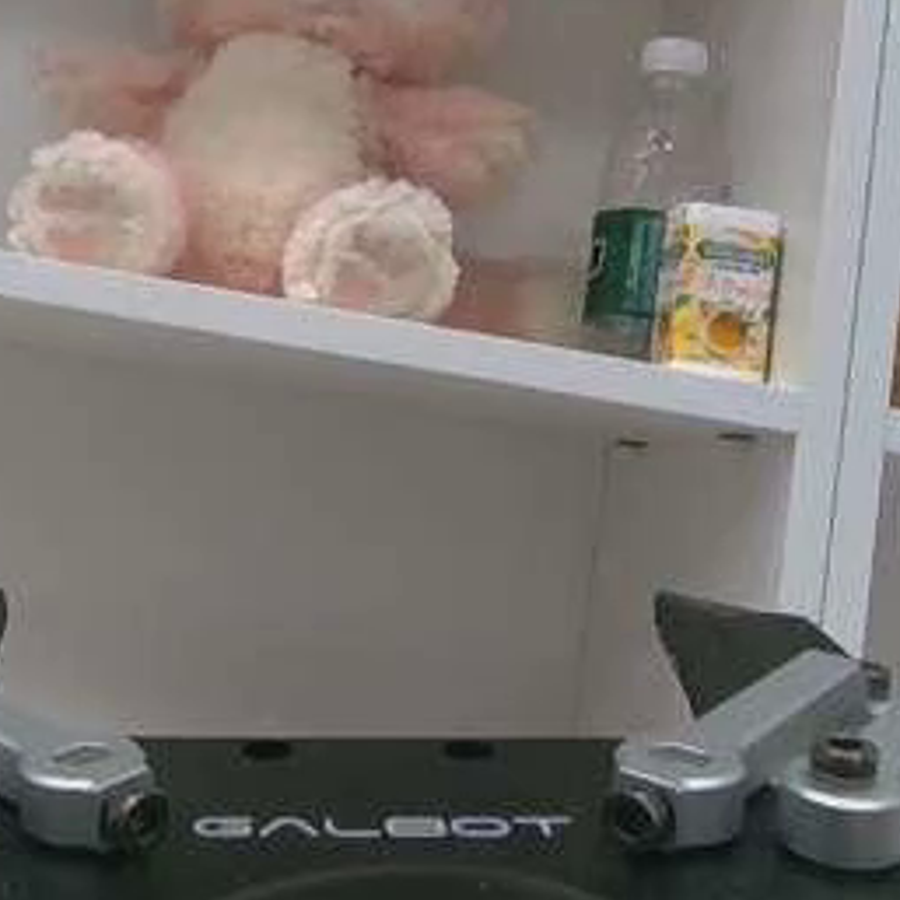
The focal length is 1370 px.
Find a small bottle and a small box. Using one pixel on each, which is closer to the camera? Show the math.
Small bottle: pixel (670, 155), depth ≈ 65.9 cm
Small box: pixel (723, 250), depth ≈ 58.5 cm
Compare the depths: 58.5 < 65.9
Answer: small box
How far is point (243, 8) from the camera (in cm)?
68.3
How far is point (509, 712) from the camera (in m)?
0.750
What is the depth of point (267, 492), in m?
0.755
